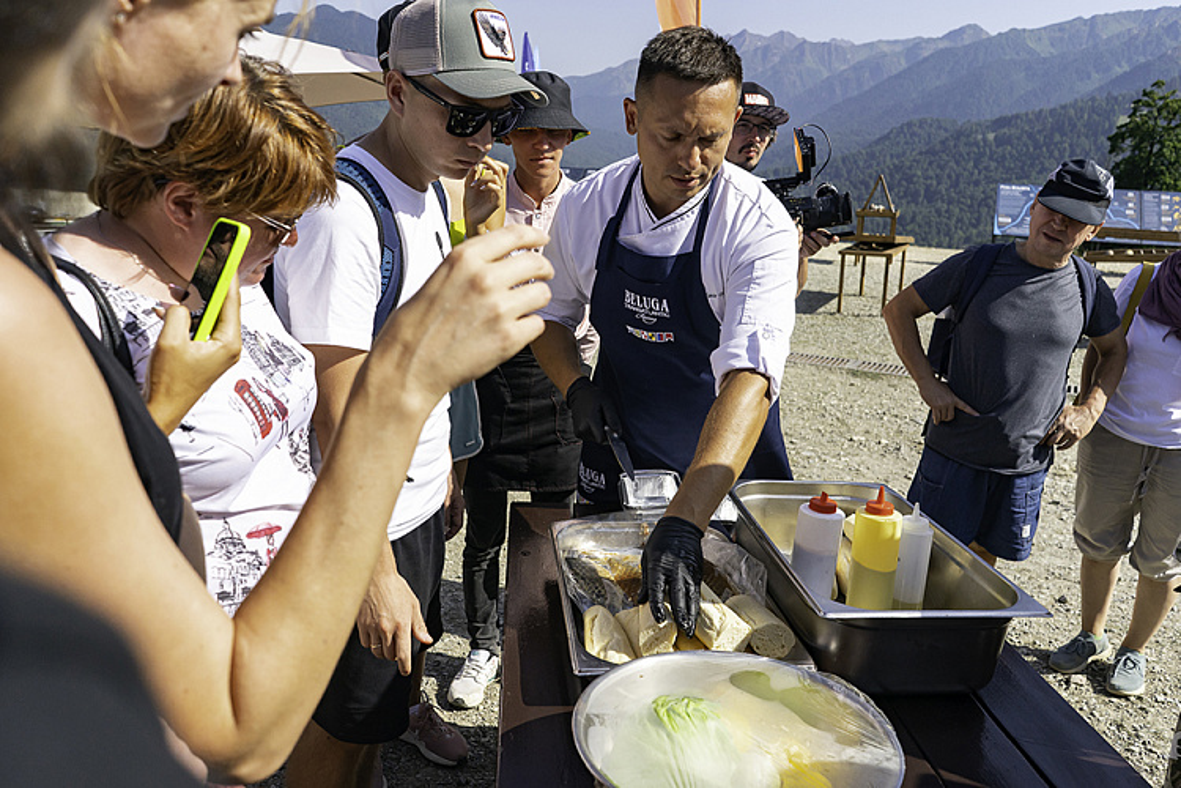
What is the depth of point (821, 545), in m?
1.508
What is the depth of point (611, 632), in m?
1.365
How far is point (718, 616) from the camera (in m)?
1.361
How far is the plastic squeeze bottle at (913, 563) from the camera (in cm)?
148.9
